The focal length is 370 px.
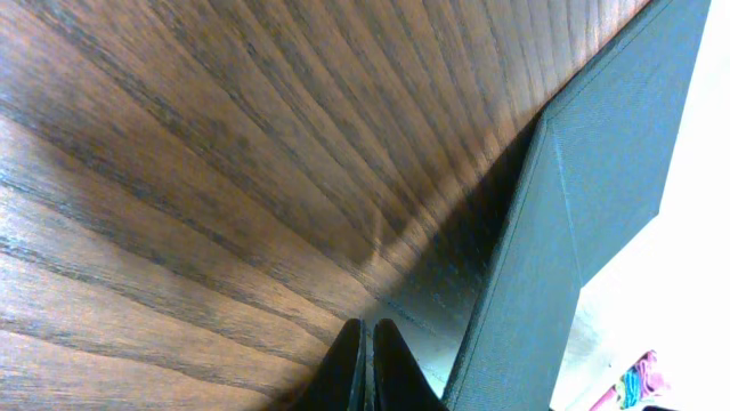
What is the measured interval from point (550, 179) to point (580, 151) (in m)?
0.02

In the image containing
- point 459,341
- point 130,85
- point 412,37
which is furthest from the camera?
point 459,341

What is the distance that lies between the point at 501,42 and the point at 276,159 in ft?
0.21

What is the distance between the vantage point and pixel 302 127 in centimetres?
7.6

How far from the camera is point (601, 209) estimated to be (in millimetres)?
208

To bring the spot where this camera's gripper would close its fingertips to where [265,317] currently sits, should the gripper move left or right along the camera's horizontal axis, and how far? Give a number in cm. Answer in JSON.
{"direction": "left", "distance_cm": 2.7}

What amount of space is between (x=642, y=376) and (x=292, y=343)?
4.294 feet

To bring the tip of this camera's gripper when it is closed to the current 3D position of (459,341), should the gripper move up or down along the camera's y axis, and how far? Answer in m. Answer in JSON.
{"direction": "down", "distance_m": 0.039}

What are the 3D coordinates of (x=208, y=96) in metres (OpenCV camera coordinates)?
(-0.027, -0.019, 0.063)

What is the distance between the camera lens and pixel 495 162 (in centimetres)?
12.2

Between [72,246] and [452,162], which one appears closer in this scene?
[72,246]

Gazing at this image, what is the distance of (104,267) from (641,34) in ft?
0.56

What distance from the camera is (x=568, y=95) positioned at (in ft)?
0.41

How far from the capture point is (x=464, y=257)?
0.15 metres

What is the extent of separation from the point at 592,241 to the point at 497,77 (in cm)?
18.0

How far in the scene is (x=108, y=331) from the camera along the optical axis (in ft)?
0.26

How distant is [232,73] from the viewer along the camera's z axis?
6.3 cm

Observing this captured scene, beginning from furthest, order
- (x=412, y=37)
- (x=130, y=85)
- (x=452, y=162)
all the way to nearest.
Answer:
(x=452, y=162), (x=412, y=37), (x=130, y=85)

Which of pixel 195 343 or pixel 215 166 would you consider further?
pixel 195 343

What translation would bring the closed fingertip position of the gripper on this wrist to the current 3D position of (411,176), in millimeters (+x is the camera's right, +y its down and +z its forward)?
(13, -42, 7)

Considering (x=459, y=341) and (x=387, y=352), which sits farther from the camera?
(x=459, y=341)

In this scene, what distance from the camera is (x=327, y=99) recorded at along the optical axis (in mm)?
76

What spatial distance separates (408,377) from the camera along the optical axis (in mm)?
63

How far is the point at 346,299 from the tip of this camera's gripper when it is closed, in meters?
0.02

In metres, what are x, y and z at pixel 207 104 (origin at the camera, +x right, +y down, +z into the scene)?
(-0.028, -0.017, 0.064)

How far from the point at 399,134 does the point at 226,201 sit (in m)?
0.04

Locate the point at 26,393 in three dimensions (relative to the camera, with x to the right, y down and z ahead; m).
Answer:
(-0.070, 0.038, 0.075)
